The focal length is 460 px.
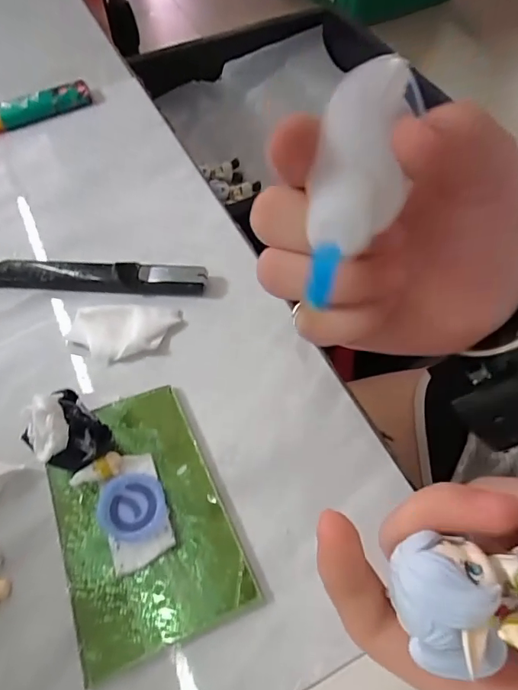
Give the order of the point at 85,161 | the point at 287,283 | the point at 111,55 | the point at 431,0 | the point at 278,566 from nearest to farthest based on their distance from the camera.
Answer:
the point at 287,283 → the point at 278,566 → the point at 85,161 → the point at 111,55 → the point at 431,0

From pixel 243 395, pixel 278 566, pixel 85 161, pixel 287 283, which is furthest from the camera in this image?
pixel 85 161

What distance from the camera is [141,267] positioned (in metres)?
0.25

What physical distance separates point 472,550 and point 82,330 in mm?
195

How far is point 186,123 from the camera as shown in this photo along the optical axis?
57.6 centimetres

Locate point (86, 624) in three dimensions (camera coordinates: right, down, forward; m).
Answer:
(-0.065, 0.105, 0.167)

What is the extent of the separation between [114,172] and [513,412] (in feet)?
0.92

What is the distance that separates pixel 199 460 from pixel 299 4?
2406 mm

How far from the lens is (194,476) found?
0.20 metres

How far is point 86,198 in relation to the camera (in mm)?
302

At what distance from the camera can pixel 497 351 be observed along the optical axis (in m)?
0.21

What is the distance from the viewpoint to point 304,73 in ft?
2.01

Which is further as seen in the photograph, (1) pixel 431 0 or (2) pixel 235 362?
(1) pixel 431 0

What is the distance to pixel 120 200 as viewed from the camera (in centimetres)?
30.2

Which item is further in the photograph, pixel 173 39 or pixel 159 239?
pixel 173 39

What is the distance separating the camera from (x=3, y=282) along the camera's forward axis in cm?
25.2

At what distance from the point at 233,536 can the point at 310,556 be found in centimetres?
3.2

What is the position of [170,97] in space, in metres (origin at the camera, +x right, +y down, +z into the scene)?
(-0.114, -0.318, 0.595)

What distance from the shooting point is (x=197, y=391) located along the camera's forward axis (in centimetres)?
22.6

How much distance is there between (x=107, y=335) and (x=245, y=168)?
377 mm

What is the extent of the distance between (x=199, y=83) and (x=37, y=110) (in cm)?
34.4

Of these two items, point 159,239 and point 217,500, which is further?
point 159,239

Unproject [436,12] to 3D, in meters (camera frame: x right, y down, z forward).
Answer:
(0.648, -1.214, 1.727)
